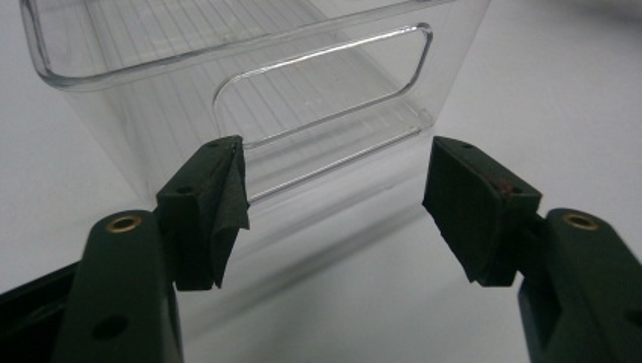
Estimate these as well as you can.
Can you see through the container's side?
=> Yes, the container's side is see-through.
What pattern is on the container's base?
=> Thin parallel lines
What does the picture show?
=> A clear plastic container sits on a pale surface in front of two dark gripper fingers.
depth from camera for the surface at (309, 224)
Use cm. Don't use digits.
=> Fifteen centimetres.
In this picture, how far from the camera is the tray @ (250, 52) (cm)? Don't use digits.
=> Nine centimetres.
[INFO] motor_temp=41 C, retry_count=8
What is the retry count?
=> 8
